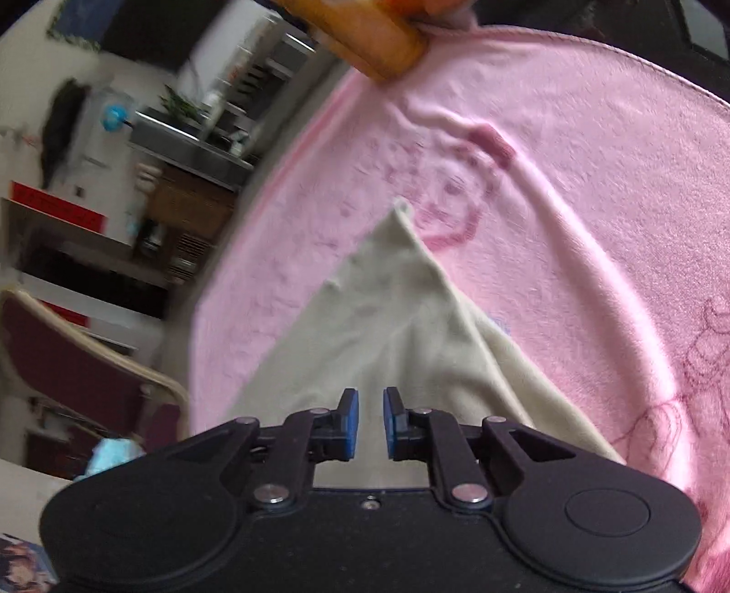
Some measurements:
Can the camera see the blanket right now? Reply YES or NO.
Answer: YES
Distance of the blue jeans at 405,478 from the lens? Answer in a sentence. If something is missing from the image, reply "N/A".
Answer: N/A
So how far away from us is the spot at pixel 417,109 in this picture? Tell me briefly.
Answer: 228mm.
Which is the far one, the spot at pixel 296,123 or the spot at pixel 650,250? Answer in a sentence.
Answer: The spot at pixel 296,123 lies farther out.
